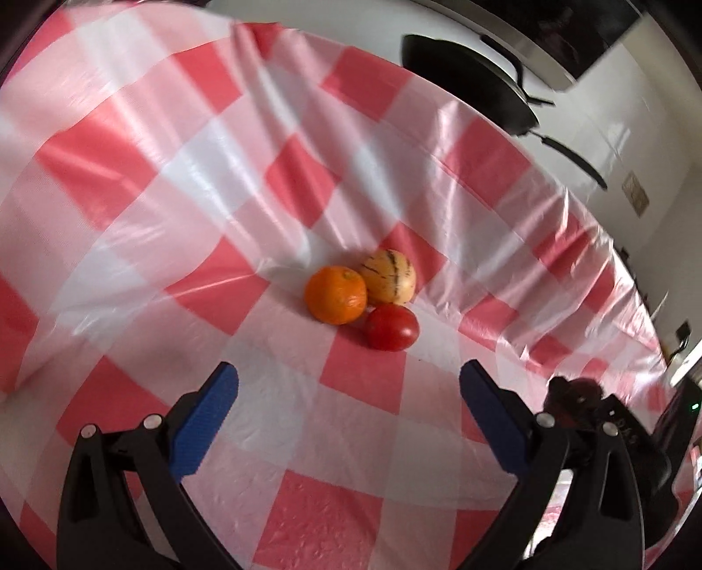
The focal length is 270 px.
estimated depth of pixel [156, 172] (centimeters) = 10.3
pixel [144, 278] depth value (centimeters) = 11.3
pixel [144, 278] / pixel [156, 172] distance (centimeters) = 5.7
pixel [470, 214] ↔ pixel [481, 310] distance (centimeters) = 10.1
